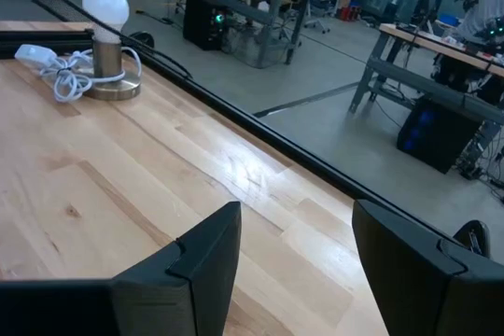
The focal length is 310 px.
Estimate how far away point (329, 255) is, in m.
0.328
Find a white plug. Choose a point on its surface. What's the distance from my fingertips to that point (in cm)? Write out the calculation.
Where the fingertips would meet: pixel (304, 218), depth ~ 10.9 cm
White plug: pixel (36, 56), depth ~ 44.6 cm
Forward = object depth - fingertip depth = 44.6 - 10.9 = 33.7 cm
Right of the fingertips ~ -36.3 cm
Down from the fingertips ~ -18.1 cm
Straight-line distance = sqrt(forward**2 + right**2 + down**2) = sqrt(33.7**2 + (-36.3)**2 + (-18.1)**2) = 52.7 cm
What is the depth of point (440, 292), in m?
0.060
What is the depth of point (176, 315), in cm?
5.5
